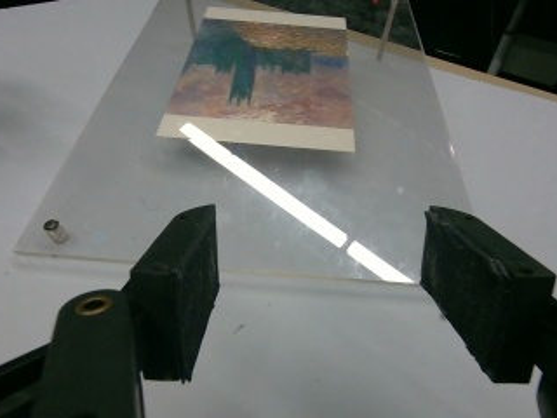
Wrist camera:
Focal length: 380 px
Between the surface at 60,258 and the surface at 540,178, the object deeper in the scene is the surface at 540,178.
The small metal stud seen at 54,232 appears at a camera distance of 210 mm.
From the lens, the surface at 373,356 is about 169 mm away.
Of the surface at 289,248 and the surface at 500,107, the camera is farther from the surface at 500,107.
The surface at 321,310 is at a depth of 185 mm.
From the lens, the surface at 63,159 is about 265 mm away.
